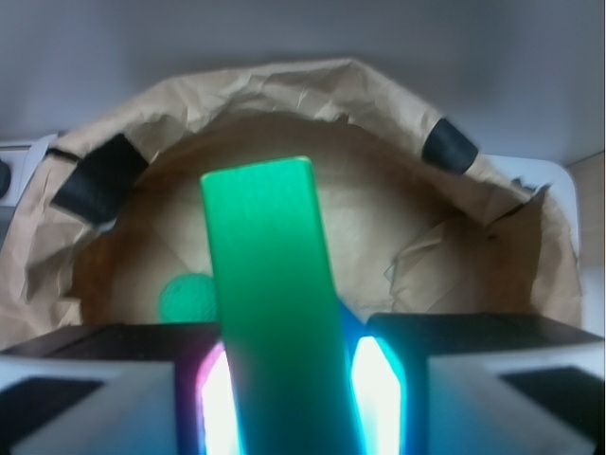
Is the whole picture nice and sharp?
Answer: No, it looks soft and blurry, especially toward the bottom.
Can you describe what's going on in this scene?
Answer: A long green block stands out in the middle, in front of an area lined with crumpled brown paper. Dark patches of what looks like tape sit on the paper's rim, and the dark and pale parts of a gripper reach in from the bottom corners. Something round and green is partly visible behind the block.
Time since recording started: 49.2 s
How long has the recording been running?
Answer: The recording has been running for 49.2 s.
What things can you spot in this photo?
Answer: I can see a long green block, a round green object, a bit of something blue, crumpled brown paper, black patches on the paper and parts of a gripper.
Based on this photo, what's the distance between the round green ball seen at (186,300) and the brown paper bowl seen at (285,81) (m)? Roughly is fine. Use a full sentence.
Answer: The distance of the round green ball seen at (186,300) from the brown paper bowl seen at (285,81) is about 0.12 m.
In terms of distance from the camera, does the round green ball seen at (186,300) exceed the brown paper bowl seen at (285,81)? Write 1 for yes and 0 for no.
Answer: 1
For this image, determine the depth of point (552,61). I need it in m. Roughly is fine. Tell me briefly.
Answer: Point (552,61) has a depth from the camera of 0.12 m.
